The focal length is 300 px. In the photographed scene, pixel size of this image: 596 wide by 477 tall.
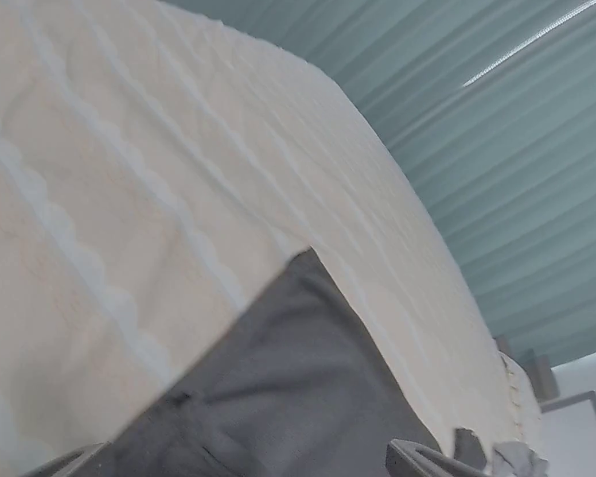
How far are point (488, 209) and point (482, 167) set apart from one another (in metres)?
0.21

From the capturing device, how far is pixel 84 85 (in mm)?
194

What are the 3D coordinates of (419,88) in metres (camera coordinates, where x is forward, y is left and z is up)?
(1.386, -0.588, 0.729)

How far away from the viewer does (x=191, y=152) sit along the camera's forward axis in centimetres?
24.6

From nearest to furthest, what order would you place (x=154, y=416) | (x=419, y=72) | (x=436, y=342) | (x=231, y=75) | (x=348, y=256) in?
(x=154, y=416)
(x=348, y=256)
(x=231, y=75)
(x=436, y=342)
(x=419, y=72)

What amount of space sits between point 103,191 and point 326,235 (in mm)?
247

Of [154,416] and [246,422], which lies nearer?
[154,416]

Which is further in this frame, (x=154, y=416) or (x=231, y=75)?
(x=231, y=75)

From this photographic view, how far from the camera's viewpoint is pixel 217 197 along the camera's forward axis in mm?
236

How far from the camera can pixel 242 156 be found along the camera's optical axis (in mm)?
312

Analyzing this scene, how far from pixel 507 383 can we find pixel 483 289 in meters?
0.54

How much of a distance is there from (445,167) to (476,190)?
7.61 inches

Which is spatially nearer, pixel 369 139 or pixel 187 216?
pixel 187 216

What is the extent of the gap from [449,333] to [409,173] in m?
1.09

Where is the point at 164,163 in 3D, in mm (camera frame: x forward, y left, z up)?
(212, 97, 60)

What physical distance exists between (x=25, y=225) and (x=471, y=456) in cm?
63.0

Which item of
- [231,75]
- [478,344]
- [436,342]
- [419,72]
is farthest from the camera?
[419,72]

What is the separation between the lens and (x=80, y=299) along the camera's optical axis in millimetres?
117

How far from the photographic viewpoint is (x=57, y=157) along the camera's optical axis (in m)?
0.14

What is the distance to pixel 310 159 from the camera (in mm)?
446

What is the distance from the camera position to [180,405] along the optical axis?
12.3cm

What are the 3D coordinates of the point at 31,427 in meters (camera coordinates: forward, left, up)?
(0.072, 0.104, -0.070)

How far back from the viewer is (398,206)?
30.86 inches
